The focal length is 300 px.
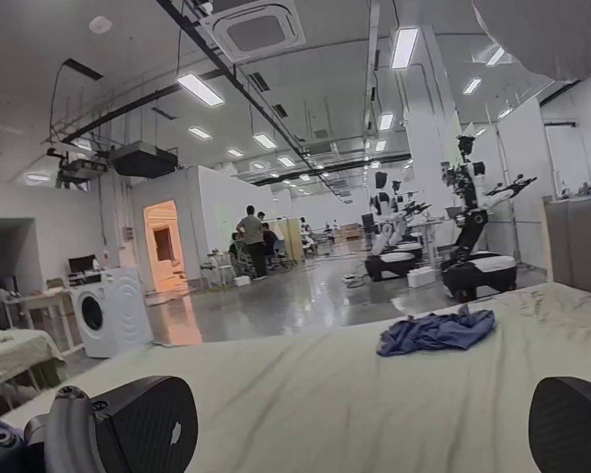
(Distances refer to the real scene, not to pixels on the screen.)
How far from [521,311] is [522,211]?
2.653 meters

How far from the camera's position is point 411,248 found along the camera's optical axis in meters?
4.477

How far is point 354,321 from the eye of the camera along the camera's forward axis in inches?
102.96

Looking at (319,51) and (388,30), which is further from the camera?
(319,51)

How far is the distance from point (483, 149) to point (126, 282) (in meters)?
4.603

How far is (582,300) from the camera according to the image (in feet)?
2.124

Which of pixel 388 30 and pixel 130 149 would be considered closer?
pixel 388 30

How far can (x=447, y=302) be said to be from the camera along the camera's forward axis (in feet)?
8.198

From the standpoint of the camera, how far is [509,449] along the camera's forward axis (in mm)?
291

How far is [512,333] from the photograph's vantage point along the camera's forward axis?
0.653m

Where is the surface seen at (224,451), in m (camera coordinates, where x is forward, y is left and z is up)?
(0.473, 0.156, -0.398)

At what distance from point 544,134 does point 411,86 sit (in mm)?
4615

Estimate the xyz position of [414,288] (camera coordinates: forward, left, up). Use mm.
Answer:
(3305, -1380, -617)

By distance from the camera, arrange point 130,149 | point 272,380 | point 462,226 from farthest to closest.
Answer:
point 130,149
point 462,226
point 272,380

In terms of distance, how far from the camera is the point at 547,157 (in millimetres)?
1975

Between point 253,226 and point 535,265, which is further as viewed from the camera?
point 253,226

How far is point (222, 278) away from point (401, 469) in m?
6.747

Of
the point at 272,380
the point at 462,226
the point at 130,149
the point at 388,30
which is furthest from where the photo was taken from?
the point at 130,149

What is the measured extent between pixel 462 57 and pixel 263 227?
6.870 meters

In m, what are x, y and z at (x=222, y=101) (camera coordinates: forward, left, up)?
(5.063, 1.402, 2.381)

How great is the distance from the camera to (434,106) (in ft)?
18.741

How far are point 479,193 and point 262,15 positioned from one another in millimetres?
2935

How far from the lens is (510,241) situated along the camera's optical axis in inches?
121.43
